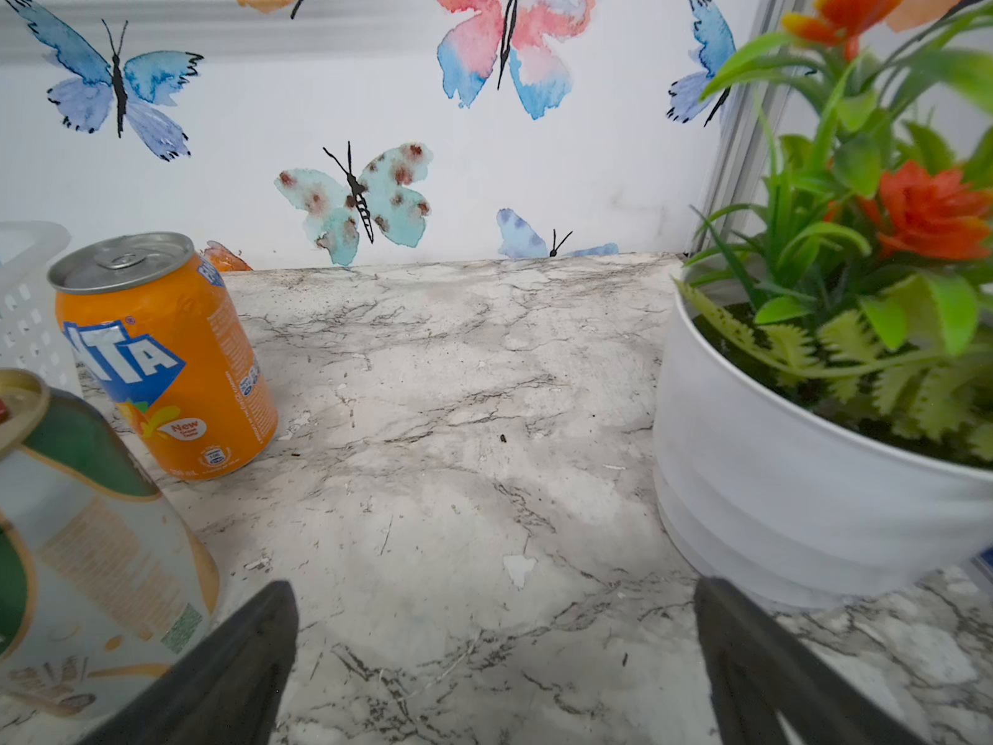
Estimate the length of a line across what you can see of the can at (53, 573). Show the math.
Real span ≈ 10.7 cm
Edge pixels: (53, 390), (53, 713)
Span in the image = 713 - 390 = 323 px
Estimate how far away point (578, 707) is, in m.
0.161
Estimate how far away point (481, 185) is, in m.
0.414
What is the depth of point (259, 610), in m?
0.090
